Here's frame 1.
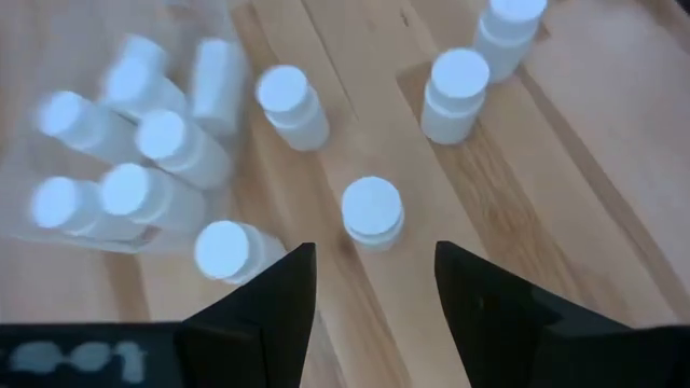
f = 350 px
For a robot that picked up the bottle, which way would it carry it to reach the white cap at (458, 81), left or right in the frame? right
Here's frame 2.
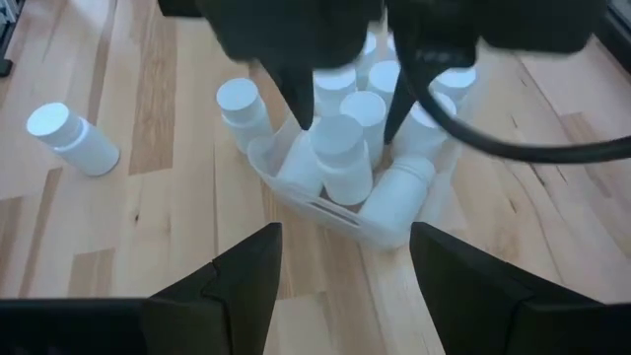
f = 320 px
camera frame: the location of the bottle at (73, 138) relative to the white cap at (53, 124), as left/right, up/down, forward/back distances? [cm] right: 0.7, then down: 1.0, then forward: 1.2
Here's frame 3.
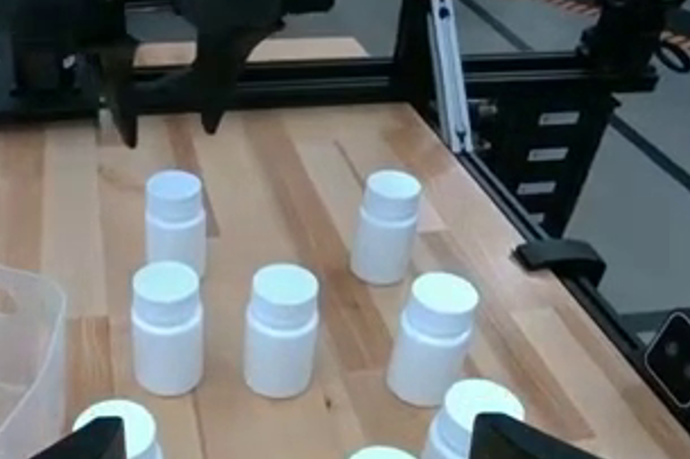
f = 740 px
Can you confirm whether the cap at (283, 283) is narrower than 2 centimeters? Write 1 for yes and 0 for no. 0
